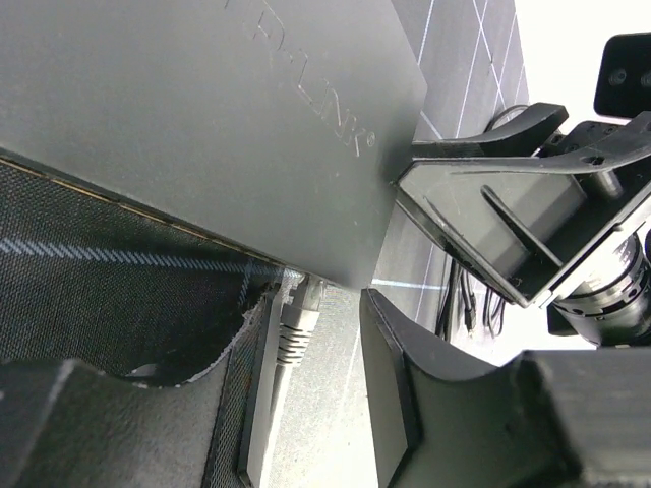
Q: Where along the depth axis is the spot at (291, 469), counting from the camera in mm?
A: 192mm
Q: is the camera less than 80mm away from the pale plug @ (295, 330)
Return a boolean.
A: False
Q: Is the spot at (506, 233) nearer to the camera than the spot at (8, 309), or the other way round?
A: The spot at (8, 309)
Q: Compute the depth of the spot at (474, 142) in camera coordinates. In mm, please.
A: 204mm
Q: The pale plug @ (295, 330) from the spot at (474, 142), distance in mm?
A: 135mm
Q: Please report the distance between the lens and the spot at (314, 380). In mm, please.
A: 197mm
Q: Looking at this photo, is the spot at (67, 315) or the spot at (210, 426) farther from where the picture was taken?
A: The spot at (67, 315)
